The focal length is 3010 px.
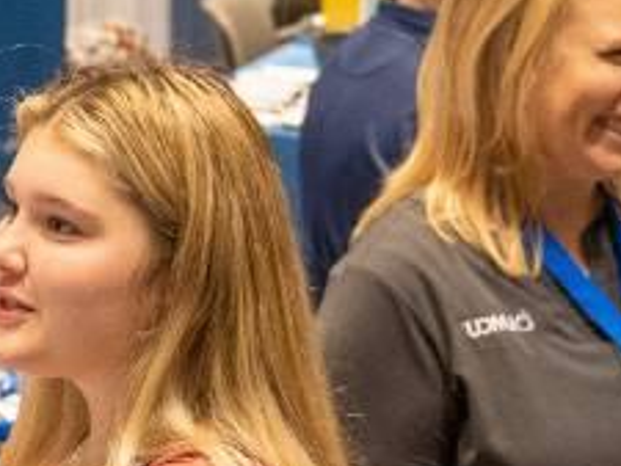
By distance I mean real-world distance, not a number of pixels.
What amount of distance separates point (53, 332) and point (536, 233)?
90cm

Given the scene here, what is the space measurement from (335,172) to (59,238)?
2.32 meters

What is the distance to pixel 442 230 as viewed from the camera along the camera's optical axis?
2.75 meters

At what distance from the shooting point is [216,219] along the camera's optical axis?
6.53 ft

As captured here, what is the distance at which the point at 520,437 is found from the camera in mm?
2704

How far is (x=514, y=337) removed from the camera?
2.72 metres

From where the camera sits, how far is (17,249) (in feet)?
6.58

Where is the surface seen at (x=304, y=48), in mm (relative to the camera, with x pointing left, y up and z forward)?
(16, 430, 7071)

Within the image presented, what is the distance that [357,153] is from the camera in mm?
4279

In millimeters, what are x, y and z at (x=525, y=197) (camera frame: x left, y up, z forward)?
(-195, 33, 2810)

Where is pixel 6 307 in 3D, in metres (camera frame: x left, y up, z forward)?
(0.20, -0.05, 2.01)

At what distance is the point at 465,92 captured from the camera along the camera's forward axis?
2850 millimetres

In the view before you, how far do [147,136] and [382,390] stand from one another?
2.48 ft

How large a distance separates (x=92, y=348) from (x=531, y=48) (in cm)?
92

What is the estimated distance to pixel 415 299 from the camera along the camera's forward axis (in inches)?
106

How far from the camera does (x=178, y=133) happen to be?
6.51ft
